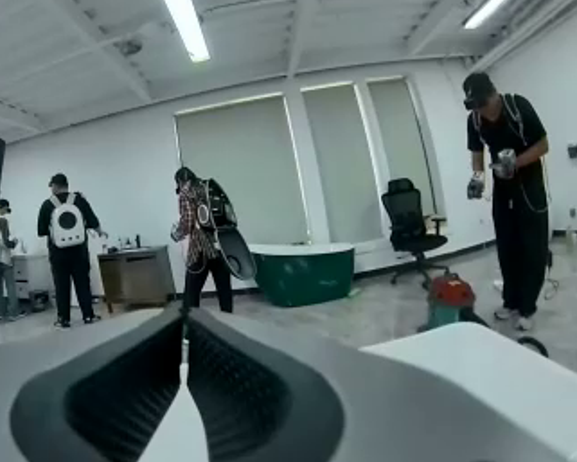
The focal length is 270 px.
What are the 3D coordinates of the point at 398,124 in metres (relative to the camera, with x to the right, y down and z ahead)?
(1.535, -1.334, 3.594)

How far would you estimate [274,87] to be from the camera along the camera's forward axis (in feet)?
10.798

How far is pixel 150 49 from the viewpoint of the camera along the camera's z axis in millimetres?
2063

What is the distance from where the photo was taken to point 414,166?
144.62 inches

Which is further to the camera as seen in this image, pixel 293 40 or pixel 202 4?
pixel 293 40

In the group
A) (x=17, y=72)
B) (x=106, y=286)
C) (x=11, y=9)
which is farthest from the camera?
(x=106, y=286)

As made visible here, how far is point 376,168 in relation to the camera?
3597 mm

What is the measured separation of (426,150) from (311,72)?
1.855 m

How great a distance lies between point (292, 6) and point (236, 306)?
10.494 feet

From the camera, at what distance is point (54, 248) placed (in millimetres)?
1995

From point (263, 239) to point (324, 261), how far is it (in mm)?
958

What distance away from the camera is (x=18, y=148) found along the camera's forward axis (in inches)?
101.94

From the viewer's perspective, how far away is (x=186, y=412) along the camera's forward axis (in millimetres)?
855

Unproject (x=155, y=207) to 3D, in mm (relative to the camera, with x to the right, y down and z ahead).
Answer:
(-1667, -260, 3154)

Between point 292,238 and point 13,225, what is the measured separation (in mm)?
4182

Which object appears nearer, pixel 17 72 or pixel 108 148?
pixel 17 72

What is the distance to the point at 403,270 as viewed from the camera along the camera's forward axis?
11.497 feet

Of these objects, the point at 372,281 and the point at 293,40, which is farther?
the point at 372,281

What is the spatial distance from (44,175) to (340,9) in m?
4.413

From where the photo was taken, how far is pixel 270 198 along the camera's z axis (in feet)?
11.521

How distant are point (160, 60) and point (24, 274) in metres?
3.338

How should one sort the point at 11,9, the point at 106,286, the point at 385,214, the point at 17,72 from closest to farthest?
the point at 11,9 → the point at 17,72 → the point at 106,286 → the point at 385,214

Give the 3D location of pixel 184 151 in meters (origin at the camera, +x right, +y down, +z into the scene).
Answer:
(-1.329, -1.029, 3.253)
